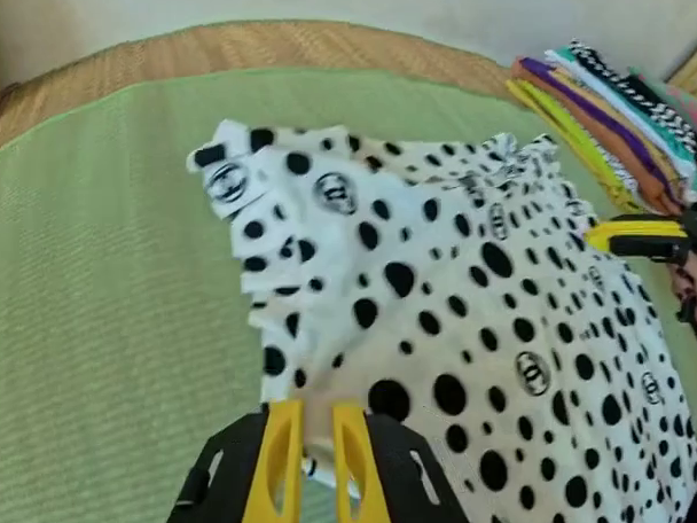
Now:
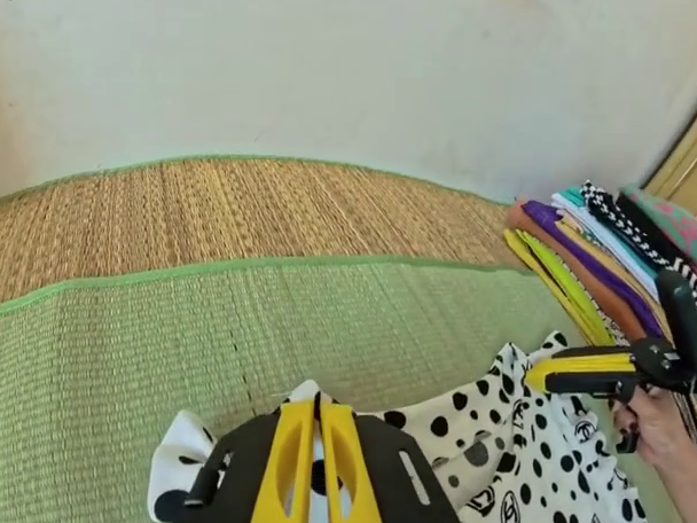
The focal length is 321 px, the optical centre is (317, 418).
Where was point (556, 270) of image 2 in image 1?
[556, 112]
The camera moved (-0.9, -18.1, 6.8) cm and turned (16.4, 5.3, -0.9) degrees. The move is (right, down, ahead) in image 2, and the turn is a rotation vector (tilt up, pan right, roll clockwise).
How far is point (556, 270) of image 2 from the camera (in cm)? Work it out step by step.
Match in image 1: (556, 112)
Lens distortion: too large to triangulate
Estimated depth ≈ 43.0 cm
